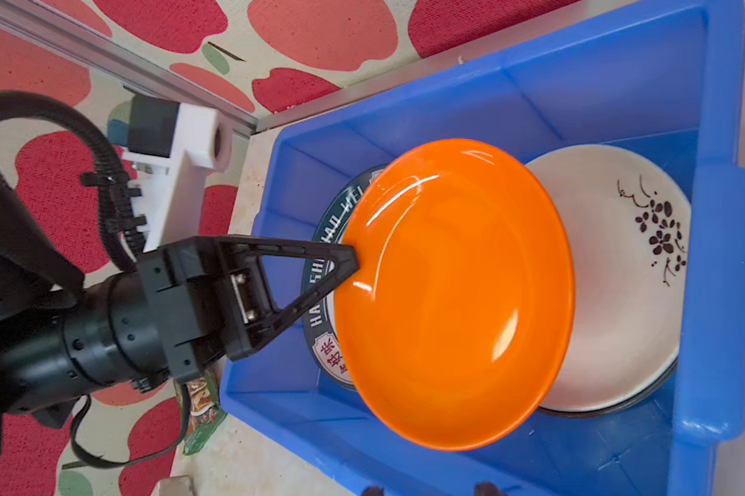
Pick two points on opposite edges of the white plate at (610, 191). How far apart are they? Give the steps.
Actual size ≈ 13.8 cm
Edges: (606, 145), (621, 402)
Size in the image = √((621 − 606)² + (402 − 145)²) = 257 px
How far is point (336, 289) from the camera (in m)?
0.263
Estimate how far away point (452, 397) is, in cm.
23.3
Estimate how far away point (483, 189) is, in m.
0.219
